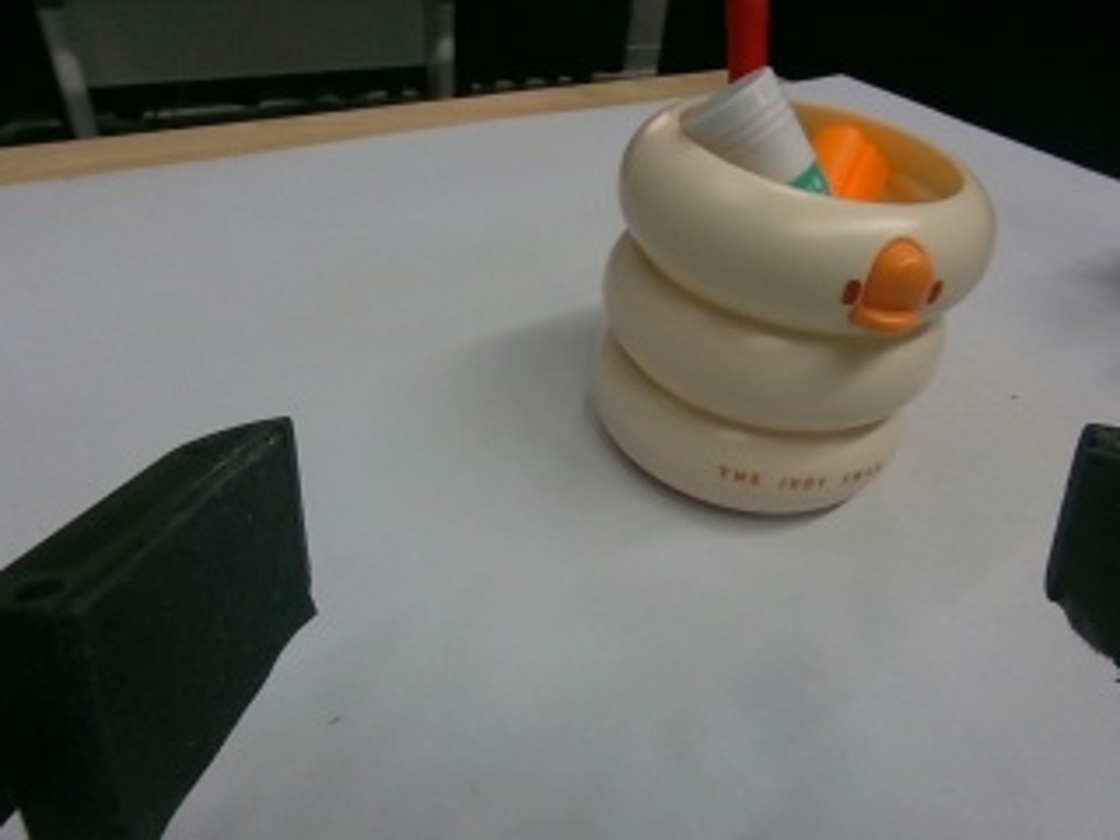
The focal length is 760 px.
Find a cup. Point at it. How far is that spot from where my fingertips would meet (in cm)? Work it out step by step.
Where the fingertips would meet: at (670, 471), depth ≈ 11.4 cm
Cup: at (771, 351), depth ≈ 19.2 cm
Forward = object depth - fingertip depth = 19.2 - 11.4 = 7.8 cm
Right of the fingertips ≈ 3.2 cm
Down from the fingertips ≈ -2.5 cm
Distance = √(forward² + right² + down²) = √(7.8² + 3.2² + (-2.5)²) = 8.8 cm
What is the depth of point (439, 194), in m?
0.382
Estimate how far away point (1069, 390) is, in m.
0.317
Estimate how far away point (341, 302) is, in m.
0.294
